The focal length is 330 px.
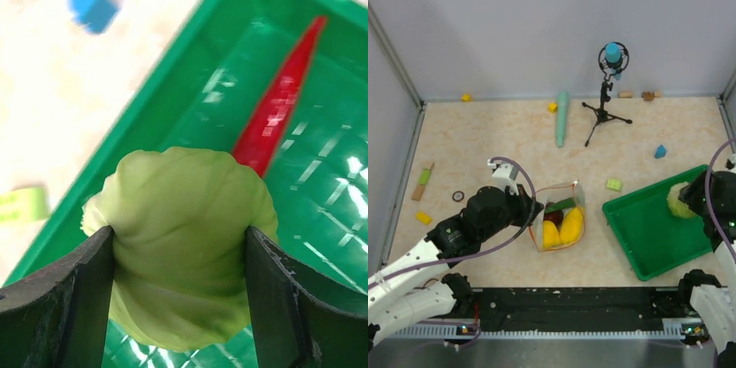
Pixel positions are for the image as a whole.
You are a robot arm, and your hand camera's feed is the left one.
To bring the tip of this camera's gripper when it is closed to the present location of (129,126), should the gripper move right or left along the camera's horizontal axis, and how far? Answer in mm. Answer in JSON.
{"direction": "left", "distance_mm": 37}

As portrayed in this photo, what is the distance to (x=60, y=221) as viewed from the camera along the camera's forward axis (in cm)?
25.0

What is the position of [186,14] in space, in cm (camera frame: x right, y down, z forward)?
(0.2, -14.7, 28.8)

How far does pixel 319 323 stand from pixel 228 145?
0.711 ft

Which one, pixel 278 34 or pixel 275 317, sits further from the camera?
pixel 278 34

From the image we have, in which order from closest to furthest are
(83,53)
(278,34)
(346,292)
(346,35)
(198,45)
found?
1. (346,292)
2. (346,35)
3. (198,45)
4. (278,34)
5. (83,53)

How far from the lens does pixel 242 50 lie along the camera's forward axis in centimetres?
26.8

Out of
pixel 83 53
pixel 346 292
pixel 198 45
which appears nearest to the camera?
pixel 346 292

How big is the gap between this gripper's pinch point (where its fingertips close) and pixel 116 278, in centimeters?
3.4

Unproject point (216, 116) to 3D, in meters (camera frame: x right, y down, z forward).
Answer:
(0.027, -0.055, 0.274)

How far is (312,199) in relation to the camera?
24.9cm

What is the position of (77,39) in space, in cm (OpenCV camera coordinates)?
(-10.5, -14.1, 32.5)

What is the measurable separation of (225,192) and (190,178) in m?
0.01

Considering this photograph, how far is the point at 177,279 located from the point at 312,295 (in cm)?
6.9

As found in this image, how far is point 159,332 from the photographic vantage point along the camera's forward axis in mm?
135

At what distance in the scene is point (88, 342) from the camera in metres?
0.10

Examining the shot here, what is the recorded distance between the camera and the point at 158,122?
260 mm

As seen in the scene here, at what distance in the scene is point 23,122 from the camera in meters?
0.35

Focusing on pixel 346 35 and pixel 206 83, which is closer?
pixel 346 35

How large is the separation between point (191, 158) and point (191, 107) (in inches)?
5.92

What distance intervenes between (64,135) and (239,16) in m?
0.20

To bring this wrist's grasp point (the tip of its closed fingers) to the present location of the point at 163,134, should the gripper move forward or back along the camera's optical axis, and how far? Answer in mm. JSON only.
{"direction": "forward", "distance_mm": 132}

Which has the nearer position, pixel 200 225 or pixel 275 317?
pixel 275 317

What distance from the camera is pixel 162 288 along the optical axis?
0.13 metres

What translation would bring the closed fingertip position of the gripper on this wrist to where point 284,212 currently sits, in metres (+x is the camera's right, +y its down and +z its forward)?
(0.079, 0.000, 0.107)

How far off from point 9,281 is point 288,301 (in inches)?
9.95

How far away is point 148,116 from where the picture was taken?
0.24 metres
